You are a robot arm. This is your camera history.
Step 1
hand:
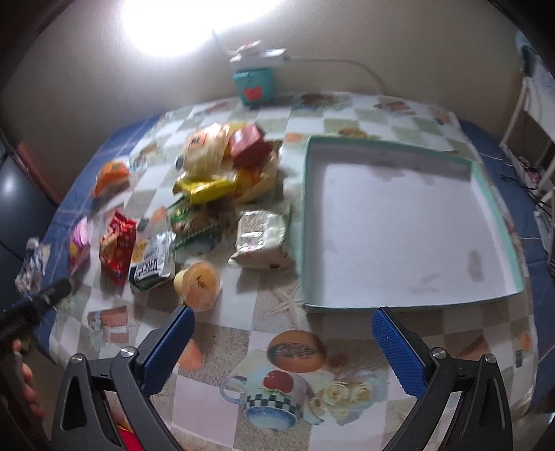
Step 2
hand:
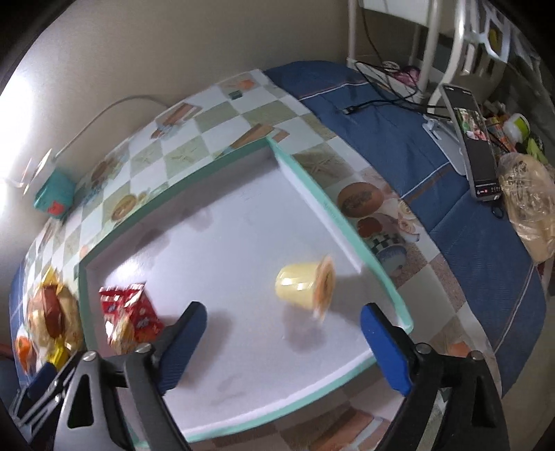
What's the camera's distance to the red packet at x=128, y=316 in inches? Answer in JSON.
{"value_in": 5.5}
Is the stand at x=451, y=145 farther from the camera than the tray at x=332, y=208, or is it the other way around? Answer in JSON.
{"value": "stand"}
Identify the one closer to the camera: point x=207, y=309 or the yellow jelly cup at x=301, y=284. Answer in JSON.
{"value": "yellow jelly cup at x=301, y=284"}
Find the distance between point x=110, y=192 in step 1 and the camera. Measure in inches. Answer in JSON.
{"value_in": 12.9}
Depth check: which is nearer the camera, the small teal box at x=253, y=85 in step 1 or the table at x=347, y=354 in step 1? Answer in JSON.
{"value": "table"}
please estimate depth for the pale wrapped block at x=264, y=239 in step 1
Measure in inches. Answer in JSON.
{"value_in": 8.4}
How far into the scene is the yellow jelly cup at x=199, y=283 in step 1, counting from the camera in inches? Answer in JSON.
{"value_in": 7.5}
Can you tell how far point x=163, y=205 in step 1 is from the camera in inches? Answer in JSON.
{"value_in": 11.2}
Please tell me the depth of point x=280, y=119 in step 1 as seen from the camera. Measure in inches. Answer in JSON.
{"value_in": 14.2}
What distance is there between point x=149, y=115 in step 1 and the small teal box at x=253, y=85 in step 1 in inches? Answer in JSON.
{"value_in": 15.3}
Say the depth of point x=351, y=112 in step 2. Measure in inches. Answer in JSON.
{"value_in": 10.3}
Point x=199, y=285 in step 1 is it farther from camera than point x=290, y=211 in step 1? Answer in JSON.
{"value": false}
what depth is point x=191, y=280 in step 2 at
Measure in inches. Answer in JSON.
{"value_in": 7.5}
